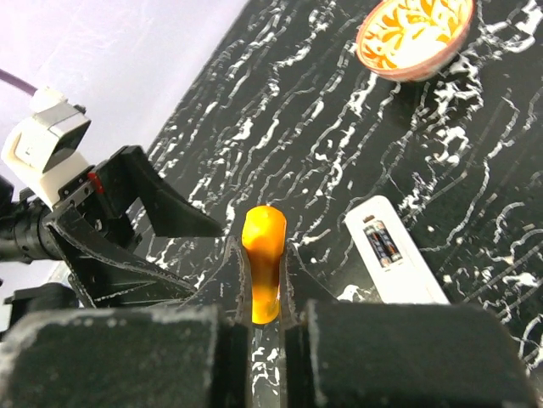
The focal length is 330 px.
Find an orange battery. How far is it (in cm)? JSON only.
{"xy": [265, 227], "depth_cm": 11.9}
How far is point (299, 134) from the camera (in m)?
0.456
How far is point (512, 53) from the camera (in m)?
0.328
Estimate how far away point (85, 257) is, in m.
0.246
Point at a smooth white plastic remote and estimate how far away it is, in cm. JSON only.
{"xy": [402, 276], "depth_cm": 29.1}
